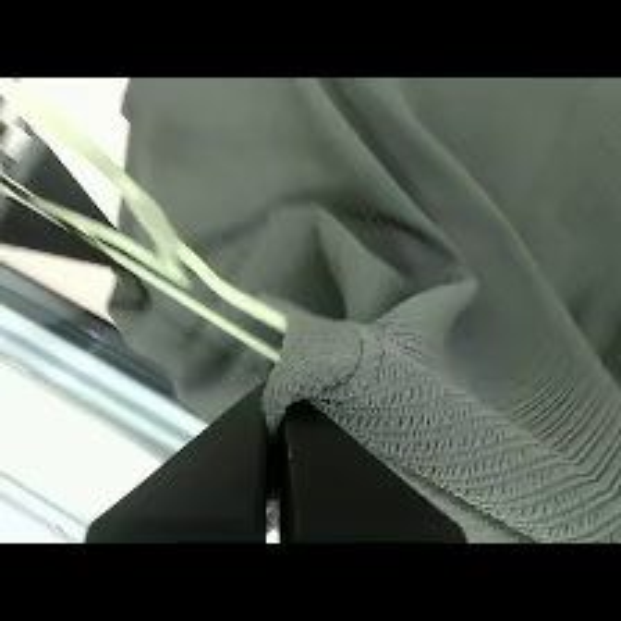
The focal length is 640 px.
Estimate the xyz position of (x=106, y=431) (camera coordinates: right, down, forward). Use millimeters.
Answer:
(-129, 69, 504)

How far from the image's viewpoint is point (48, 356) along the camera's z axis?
520 mm

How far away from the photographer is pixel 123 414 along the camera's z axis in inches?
19.69

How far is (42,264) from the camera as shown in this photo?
51.1 cm

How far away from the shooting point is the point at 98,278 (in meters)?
0.493

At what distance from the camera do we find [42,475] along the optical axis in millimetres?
524

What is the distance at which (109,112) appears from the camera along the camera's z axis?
0.443 metres

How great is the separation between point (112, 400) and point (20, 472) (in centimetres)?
10.7

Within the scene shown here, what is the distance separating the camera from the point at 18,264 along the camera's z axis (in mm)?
518

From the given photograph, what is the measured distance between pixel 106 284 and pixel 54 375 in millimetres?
92

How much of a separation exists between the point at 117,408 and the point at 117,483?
0.060 metres

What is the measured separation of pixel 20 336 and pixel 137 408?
4.75 inches

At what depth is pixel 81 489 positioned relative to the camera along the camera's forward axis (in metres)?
0.514

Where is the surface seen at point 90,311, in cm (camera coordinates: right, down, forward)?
(-14.1, -2.6, 50.1)

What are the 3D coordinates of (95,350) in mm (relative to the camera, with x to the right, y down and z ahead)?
(-138, 5, 505)

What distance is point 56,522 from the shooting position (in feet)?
1.716

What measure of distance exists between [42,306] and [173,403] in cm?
13.7

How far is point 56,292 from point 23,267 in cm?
3.6
